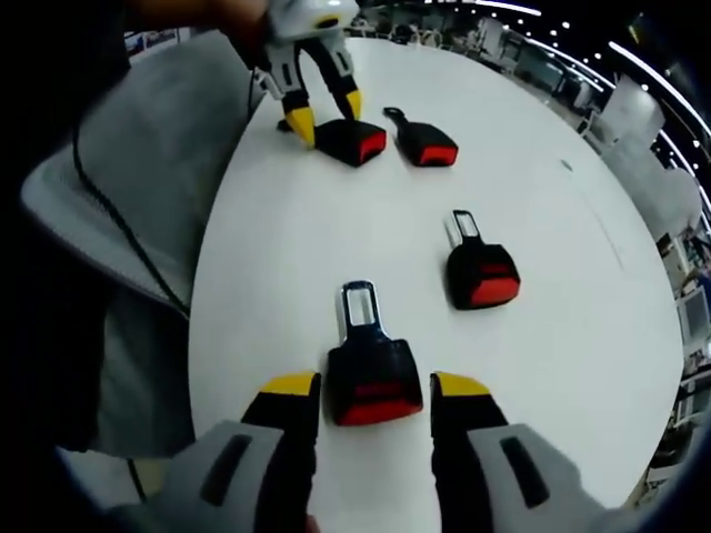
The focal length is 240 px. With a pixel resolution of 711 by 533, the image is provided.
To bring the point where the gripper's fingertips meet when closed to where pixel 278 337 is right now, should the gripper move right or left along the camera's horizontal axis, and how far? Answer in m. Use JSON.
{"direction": "left", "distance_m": 0.058}

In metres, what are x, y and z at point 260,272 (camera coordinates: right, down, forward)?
(-0.075, 0.001, 0.160)

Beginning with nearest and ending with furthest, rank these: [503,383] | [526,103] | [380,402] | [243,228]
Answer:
[380,402]
[503,383]
[243,228]
[526,103]

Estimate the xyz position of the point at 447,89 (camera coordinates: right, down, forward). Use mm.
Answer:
(202, -438, 411)

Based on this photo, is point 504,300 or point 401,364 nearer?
point 401,364

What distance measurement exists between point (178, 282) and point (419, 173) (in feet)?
0.81

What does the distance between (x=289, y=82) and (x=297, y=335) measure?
230 mm

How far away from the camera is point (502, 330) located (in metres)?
0.15

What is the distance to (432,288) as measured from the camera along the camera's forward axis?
0.547ft

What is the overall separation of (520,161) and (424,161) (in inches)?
7.93

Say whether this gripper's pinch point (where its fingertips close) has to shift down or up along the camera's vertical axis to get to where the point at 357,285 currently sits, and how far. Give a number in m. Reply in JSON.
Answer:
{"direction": "up", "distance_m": 0.052}

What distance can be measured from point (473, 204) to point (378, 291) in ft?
0.46

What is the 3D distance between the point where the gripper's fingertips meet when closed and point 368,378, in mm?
22

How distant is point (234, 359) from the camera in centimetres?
13.0

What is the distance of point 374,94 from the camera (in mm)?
332

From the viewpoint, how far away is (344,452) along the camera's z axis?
0.11m

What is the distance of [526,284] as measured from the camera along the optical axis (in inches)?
6.93

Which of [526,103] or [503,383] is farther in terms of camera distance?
[526,103]

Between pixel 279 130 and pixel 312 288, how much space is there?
0.23 m

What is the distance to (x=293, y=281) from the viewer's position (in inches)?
6.28

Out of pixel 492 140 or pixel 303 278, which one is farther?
pixel 492 140

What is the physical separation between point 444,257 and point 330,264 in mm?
90

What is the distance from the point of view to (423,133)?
220 millimetres

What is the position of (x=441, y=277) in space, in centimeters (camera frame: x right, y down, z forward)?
(6.0, 0.4, 17.2)

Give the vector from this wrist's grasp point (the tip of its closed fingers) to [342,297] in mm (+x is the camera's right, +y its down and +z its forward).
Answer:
(-17, -45, 28)

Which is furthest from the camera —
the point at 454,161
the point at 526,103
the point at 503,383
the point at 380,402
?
the point at 526,103

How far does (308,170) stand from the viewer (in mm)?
215
